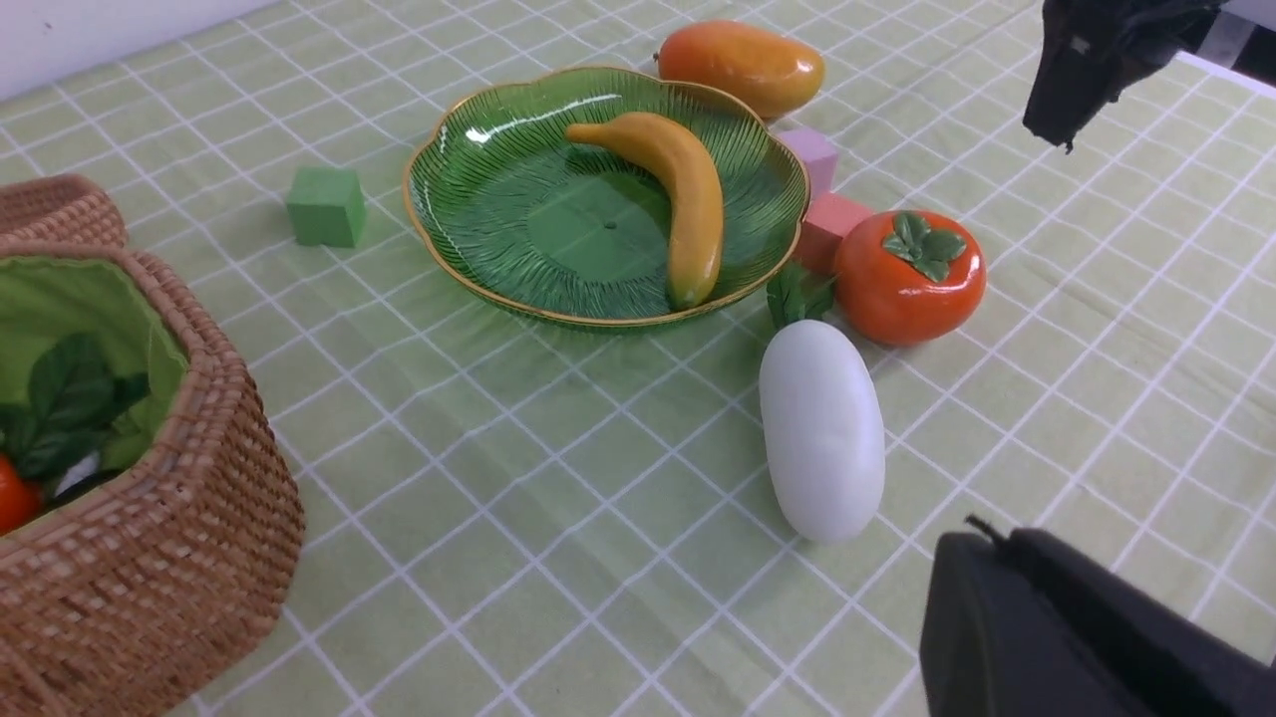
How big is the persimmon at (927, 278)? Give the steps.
Physical size ~ 8.1 cm
Edges: (836, 278), (986, 278)
Size in pixels = 986 - 836 = 150 px
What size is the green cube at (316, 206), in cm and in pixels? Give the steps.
Physical size ~ 4.8 cm
Edges: (287, 205), (365, 209)
Size in pixels = sqrt((365 - 287)**2 + (209 - 205)**2) = 78 px
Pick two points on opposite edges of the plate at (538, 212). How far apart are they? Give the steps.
Physical size ~ 25.3 cm
Edges: (412, 158), (796, 240)
Size in pixels = sqrt((796 - 412)**2 + (240 - 158)**2) = 393 px
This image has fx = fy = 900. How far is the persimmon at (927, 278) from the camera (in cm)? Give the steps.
Depth = focal length * physical size / size in pixels = 900 * 8.1 / 150 = 48.6 cm
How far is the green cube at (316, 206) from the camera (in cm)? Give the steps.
Depth = focal length * physical size / size in pixels = 900 * 4.8 / 78 = 55.4 cm
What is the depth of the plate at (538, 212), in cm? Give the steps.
Depth = focal length * physical size / size in pixels = 900 * 25.3 / 393 = 57.9 cm
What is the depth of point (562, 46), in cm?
78.2
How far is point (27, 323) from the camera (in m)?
0.388
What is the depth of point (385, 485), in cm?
46.3
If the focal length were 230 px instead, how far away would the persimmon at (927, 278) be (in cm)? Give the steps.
Depth = focal length * physical size / size in pixels = 230 * 8.1 / 150 = 12.4 cm
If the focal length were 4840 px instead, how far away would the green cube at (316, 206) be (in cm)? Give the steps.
Depth = focal length * physical size / size in pixels = 4840 * 4.8 / 78 = 297.8 cm
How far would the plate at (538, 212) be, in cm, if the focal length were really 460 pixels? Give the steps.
Depth = focal length * physical size / size in pixels = 460 * 25.3 / 393 = 29.6 cm
